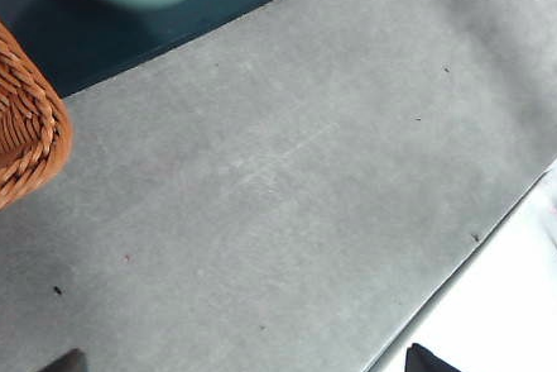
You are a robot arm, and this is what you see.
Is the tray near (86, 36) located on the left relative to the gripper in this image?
Yes.

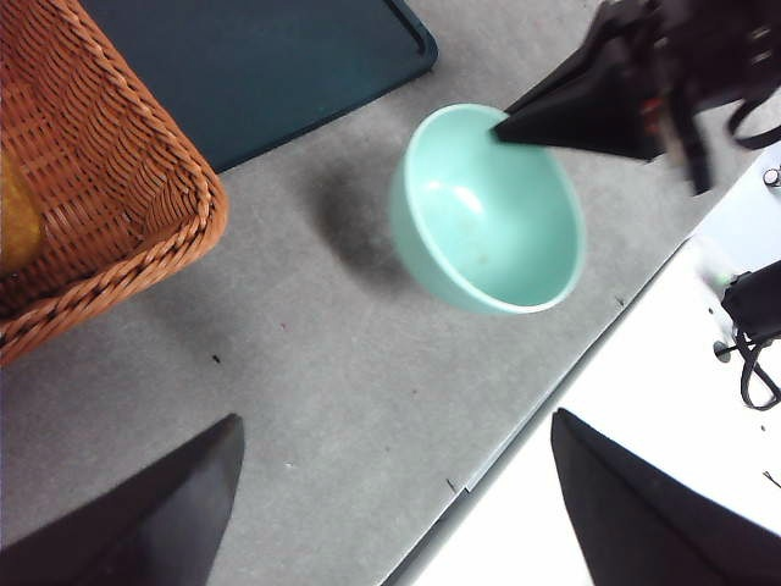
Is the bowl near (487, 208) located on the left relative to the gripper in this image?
No.

